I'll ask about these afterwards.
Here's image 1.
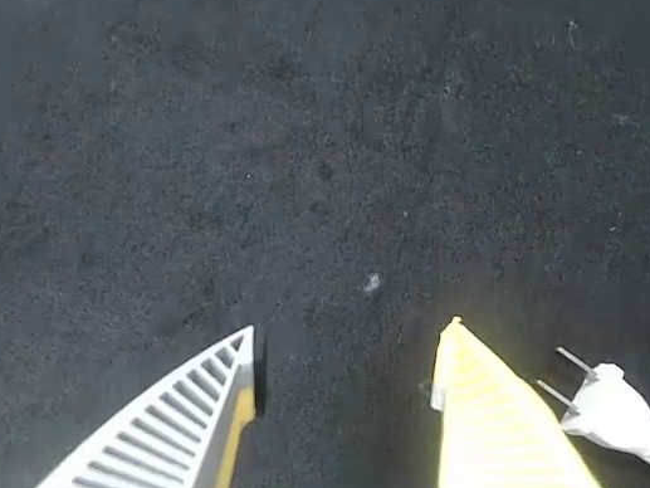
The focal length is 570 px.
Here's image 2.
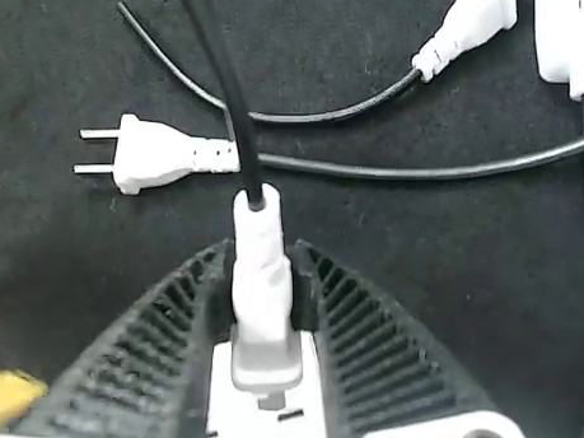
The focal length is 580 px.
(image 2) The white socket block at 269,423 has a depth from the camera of 0.154 metres.
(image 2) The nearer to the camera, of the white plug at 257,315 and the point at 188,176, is the white plug at 257,315.
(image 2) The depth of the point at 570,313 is 0.161 metres.
